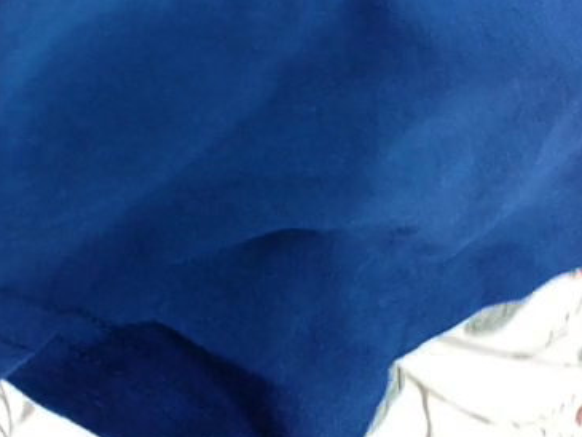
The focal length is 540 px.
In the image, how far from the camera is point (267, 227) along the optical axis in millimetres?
111

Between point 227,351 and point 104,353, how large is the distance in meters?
0.027

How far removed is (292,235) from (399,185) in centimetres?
2.5

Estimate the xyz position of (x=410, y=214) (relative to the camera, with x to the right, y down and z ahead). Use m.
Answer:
(0.025, -0.001, 0.113)

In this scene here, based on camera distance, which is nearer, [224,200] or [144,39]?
[144,39]

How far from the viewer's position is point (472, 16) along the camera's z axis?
95mm

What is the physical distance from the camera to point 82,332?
4.28 inches

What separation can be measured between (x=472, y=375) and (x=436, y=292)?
0.097 feet

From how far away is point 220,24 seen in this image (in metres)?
0.086

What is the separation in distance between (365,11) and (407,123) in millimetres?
23

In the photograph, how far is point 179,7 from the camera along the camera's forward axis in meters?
0.081

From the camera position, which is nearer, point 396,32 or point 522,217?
point 396,32

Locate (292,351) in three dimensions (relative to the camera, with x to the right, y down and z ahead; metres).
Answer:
(0.000, 0.029, 0.118)

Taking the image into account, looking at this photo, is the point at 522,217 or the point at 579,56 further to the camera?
the point at 522,217

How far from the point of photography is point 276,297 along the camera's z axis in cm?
11.7

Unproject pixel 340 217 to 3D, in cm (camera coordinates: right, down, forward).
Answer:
(1.0, 0.0, 11.2)

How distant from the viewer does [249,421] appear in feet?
0.364

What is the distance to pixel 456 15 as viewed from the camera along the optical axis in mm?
94

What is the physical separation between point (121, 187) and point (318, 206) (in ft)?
0.131

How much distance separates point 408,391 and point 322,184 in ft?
0.209

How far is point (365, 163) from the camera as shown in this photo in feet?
0.346
